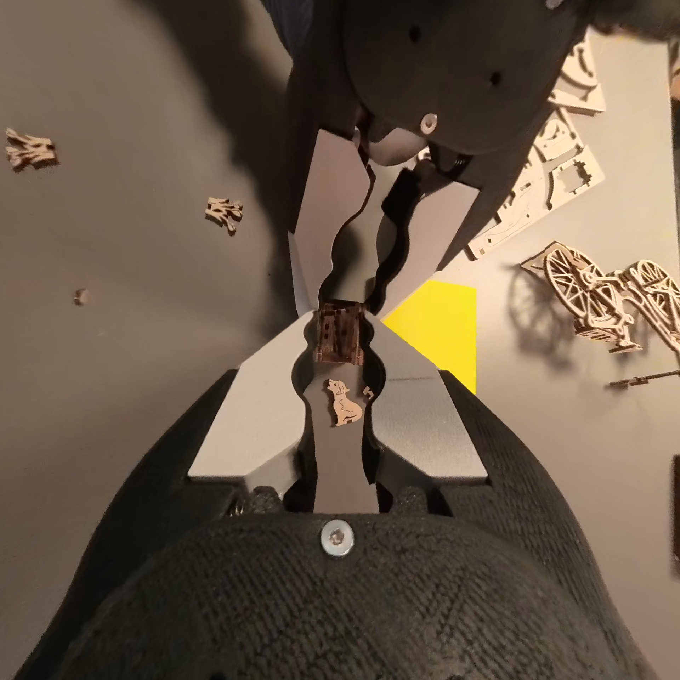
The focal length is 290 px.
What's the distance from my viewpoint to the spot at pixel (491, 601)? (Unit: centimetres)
4.3 centimetres

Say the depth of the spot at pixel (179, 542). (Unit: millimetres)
50 millimetres

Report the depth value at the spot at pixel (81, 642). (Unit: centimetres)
4.1 centimetres

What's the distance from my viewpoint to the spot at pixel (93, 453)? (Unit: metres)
0.145 metres

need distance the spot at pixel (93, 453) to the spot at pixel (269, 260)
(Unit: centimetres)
13.8 centimetres

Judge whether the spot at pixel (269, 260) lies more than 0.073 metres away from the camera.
yes

